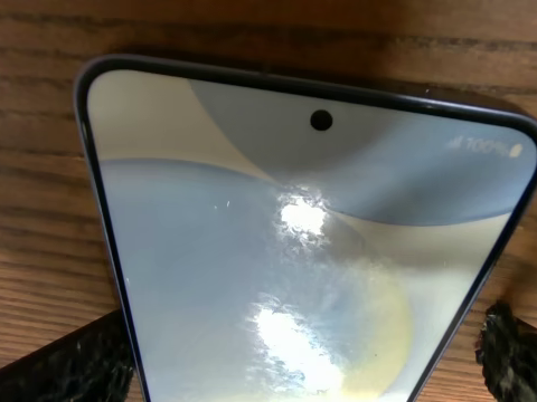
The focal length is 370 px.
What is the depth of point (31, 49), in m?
0.058
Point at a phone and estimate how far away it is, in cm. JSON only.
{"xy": [312, 202], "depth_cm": 7.1}
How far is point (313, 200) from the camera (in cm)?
7.1
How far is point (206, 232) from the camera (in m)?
0.075
